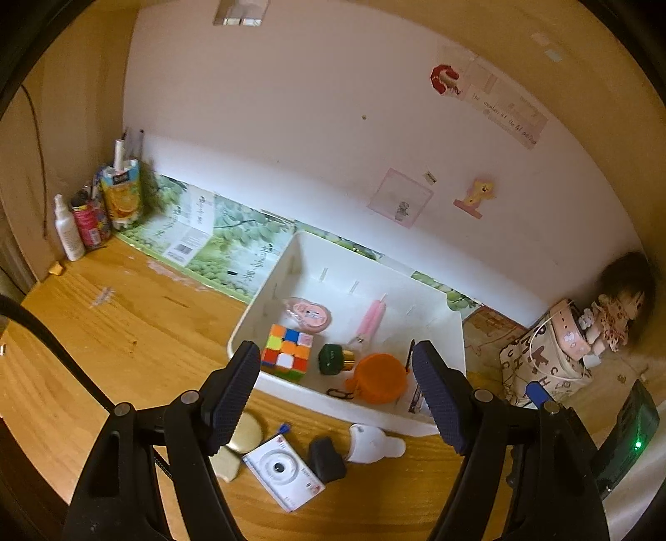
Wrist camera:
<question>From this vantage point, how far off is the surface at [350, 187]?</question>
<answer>35 cm</answer>
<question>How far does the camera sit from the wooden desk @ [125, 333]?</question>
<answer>28 cm</answer>
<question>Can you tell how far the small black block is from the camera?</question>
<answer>25 cm</answer>
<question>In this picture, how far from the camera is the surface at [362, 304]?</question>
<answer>47 cm</answer>
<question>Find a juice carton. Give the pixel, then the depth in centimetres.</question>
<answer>[121, 196], 33 cm</answer>
